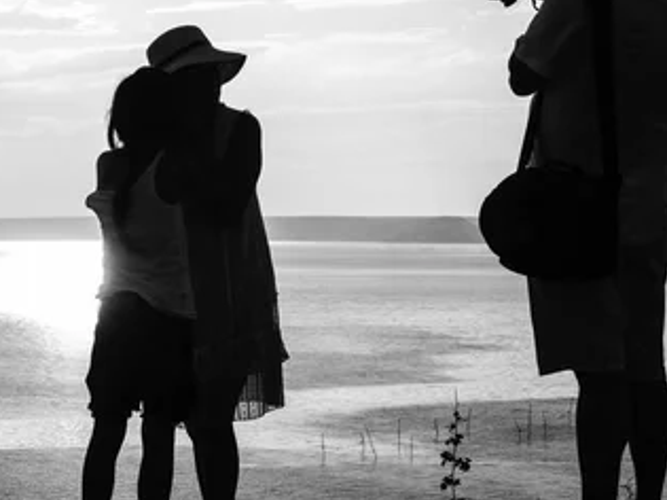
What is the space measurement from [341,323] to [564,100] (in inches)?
1261

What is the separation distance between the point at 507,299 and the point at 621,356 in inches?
1815

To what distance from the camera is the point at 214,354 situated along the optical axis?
5163 millimetres

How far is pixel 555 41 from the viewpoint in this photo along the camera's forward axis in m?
4.82

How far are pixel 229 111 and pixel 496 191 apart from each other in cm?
97

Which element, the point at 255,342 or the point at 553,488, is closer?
the point at 255,342

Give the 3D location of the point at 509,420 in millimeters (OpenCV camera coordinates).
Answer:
(1994, 1939, 17639)

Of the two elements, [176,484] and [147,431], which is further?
[176,484]

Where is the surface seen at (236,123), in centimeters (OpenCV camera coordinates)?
(-33, -43, 519)

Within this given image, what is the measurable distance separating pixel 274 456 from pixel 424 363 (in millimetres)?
11781

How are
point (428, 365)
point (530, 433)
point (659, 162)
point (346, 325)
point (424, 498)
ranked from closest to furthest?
point (659, 162), point (424, 498), point (530, 433), point (428, 365), point (346, 325)

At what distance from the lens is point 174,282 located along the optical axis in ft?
16.8

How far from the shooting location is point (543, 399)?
65.4 feet

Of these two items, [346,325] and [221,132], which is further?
[346,325]

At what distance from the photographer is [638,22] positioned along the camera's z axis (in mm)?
4887

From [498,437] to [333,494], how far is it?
4179mm

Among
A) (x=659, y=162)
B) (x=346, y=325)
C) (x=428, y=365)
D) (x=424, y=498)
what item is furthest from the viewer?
(x=346, y=325)

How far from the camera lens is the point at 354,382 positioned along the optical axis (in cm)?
2240

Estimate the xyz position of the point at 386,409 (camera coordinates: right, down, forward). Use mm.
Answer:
(645, 1962, 18912)

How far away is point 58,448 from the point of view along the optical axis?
15.6 m

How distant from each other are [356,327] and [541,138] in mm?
30410

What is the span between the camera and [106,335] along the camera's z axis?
5160 millimetres

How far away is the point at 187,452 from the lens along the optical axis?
1490cm
